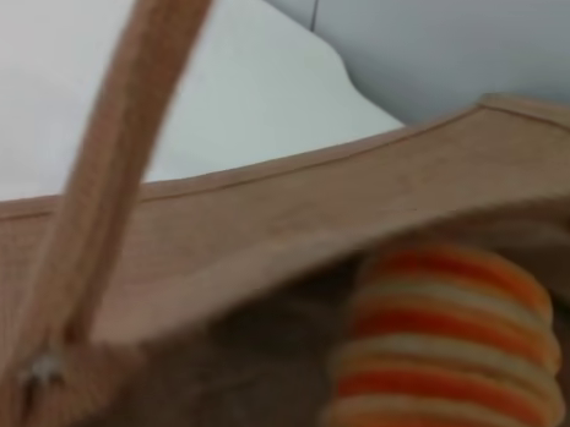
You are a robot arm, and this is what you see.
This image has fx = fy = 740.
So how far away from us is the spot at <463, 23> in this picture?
roughly 36 cm
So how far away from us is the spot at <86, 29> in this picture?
roughly 39 cm
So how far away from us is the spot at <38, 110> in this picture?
roughly 36 cm
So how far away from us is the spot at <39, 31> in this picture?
roughly 39 cm
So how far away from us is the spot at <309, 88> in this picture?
roughly 39 cm
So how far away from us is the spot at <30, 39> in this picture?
roughly 39 cm
